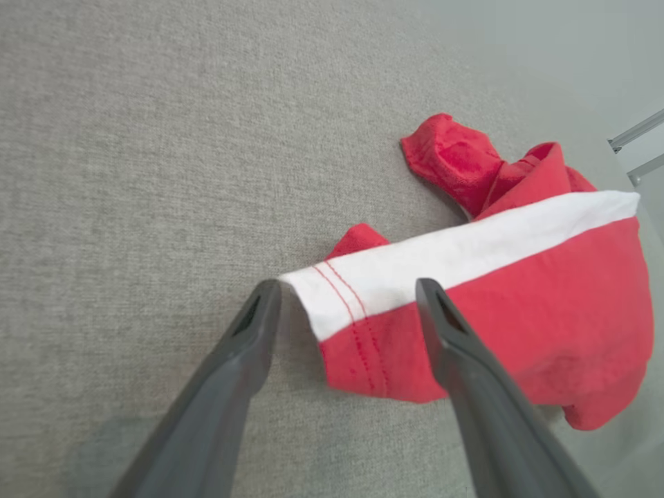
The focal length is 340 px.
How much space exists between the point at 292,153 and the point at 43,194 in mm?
91

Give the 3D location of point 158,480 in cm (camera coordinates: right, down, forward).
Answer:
(-2.7, 3.6, 5.4)

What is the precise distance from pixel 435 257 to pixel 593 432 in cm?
20.9

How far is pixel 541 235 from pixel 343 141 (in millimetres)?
104

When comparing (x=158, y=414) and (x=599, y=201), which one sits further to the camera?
(x=599, y=201)

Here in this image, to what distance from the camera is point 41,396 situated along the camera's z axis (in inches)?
3.78

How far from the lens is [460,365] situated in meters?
0.07

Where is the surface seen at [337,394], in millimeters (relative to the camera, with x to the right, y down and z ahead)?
(2, 57, 136)

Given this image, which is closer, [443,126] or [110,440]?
[110,440]

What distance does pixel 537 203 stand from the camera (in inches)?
5.78

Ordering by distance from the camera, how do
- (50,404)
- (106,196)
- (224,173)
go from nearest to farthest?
(50,404) → (106,196) → (224,173)

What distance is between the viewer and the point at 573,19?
0.63 m

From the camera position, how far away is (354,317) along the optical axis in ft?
0.33

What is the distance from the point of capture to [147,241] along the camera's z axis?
11.9cm

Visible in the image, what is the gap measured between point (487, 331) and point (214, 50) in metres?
0.17

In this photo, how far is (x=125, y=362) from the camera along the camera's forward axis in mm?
107

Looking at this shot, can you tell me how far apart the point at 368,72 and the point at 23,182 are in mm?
180

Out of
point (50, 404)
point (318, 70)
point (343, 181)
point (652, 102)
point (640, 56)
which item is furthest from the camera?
point (652, 102)

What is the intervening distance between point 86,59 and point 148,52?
2.3cm

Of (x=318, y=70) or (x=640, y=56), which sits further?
(x=640, y=56)

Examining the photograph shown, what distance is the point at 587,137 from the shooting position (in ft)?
1.48

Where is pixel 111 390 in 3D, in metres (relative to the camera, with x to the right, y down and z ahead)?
(-0.065, 0.042, 0.104)

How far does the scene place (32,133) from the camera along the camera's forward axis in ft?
0.37
